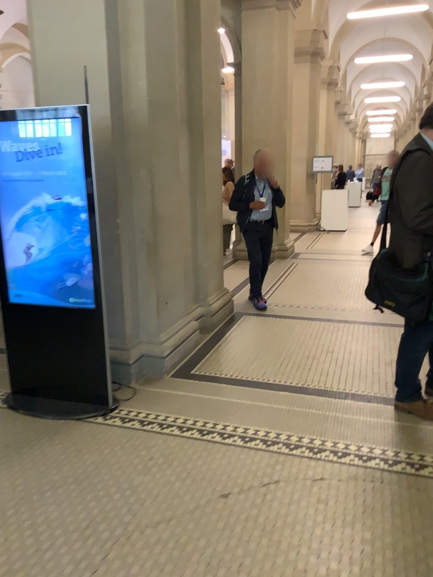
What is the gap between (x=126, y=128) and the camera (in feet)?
10.4

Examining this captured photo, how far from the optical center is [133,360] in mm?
3404

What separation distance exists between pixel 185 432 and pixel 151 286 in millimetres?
1138

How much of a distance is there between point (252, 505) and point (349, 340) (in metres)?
2.31

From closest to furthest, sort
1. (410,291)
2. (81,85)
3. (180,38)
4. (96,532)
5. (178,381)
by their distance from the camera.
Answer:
(96,532)
(410,291)
(81,85)
(178,381)
(180,38)

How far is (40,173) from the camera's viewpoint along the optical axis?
111 inches

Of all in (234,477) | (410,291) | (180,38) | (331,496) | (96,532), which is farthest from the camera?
(180,38)

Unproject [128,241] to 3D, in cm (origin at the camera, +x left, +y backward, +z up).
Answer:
(62, -335, 32)

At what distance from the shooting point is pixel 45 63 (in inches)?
123

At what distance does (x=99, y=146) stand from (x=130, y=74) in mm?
508

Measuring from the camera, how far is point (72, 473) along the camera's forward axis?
7.83 feet

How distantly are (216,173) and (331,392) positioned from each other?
7.76 feet

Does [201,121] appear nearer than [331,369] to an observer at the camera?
No

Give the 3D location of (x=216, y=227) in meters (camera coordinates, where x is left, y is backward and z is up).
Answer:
(0.01, -4.79, 0.59)

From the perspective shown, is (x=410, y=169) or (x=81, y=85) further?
(x=81, y=85)

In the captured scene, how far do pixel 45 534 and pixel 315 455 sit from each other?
135 centimetres

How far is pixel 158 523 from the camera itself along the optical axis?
2039 mm

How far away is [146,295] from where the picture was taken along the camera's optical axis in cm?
345

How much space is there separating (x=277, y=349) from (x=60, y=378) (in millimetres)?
1795

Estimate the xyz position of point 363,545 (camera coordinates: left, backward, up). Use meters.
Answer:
(-0.58, -1.90, -1.03)

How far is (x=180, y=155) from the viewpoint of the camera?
419 cm

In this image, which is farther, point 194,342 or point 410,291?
point 194,342

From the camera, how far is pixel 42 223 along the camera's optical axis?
2.91 metres
